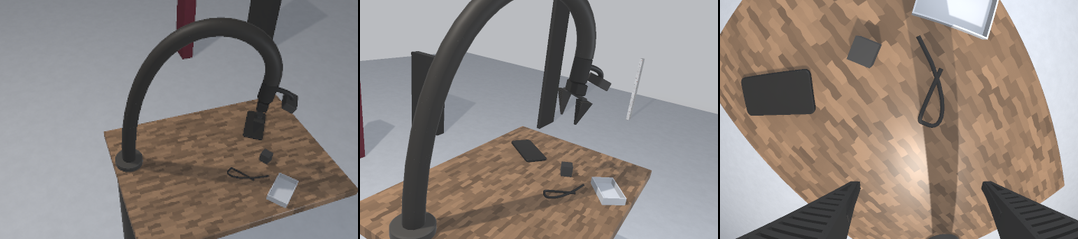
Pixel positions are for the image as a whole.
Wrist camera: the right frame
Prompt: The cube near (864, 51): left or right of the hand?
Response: left

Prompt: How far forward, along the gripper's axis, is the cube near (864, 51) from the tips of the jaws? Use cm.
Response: 15.9

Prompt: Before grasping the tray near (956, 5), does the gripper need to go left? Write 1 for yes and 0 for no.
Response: 0

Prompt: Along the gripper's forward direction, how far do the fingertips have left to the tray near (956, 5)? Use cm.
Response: 18.2

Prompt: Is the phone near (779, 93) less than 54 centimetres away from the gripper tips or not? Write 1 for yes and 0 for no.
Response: 1

